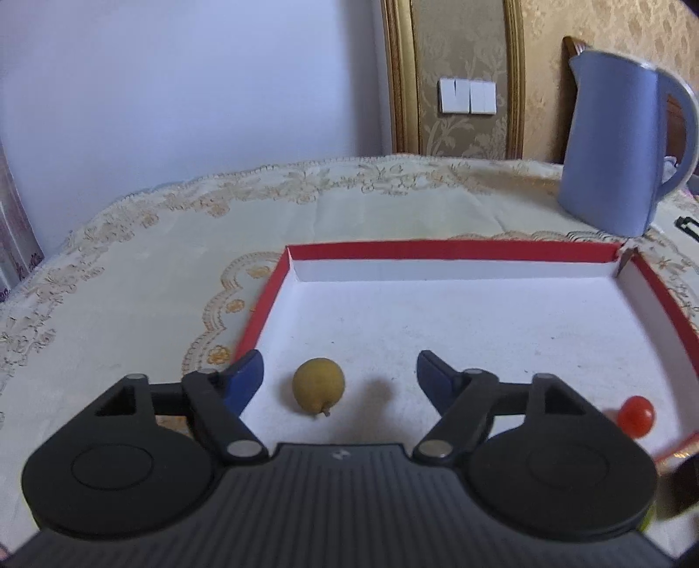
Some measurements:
Which of the yellow fruit seen at (x=319, y=379) or the blue kettle would a ball rolled straight from the camera at constant speed take longer to hit, if aimed at each in turn?

The blue kettle

If you edit the photo so the blue kettle and the yellow fruit seen at (x=319, y=379) trade places, would the yellow fruit seen at (x=319, y=379) then be on the left or right of the blue kettle?

Right

Suppose the picture is rotated 270 degrees counterclockwise. Is the blue kettle then in the top or bottom half?

Bottom

If the image is covered over from the top downward, is the blue kettle hidden before the yellow fruit seen at (x=319, y=379)?

Yes

If a portrait-mode effect kept the foreground crisp and blurred the background, which of the blue kettle or the yellow fruit seen at (x=319, y=379) would end up sharper?

The yellow fruit

